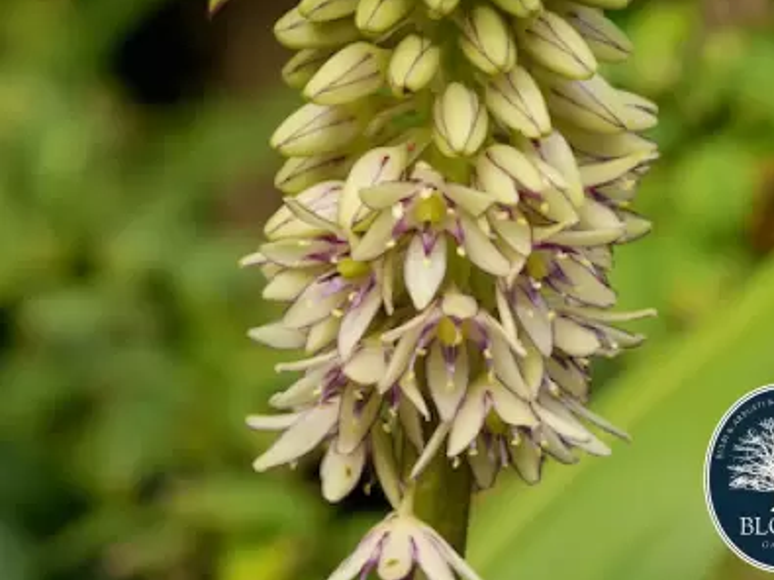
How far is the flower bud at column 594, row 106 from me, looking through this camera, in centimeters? 37.3 cm
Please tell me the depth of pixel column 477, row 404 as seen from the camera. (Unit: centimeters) 37.2 cm
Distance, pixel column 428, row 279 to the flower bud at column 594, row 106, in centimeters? 4.0 cm
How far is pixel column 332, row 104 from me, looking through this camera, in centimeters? 37.2 cm
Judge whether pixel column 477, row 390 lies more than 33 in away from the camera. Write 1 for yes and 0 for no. 0
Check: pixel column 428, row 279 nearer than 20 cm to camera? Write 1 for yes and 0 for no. 0
